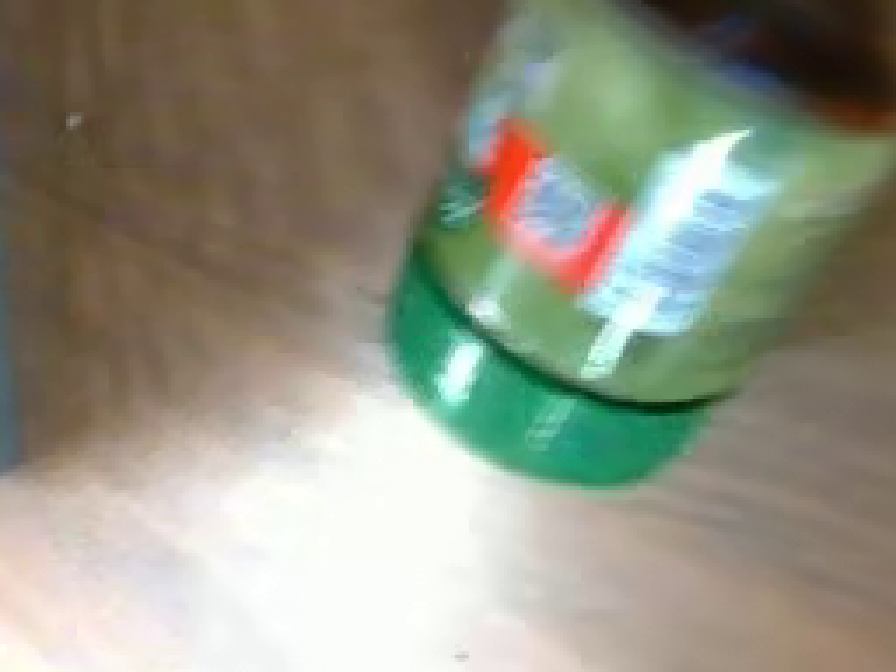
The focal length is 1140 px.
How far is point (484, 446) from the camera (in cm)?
20.3
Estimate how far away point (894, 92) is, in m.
0.20
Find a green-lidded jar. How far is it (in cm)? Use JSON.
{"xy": [684, 120], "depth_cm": 16.9}
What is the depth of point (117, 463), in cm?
39.9
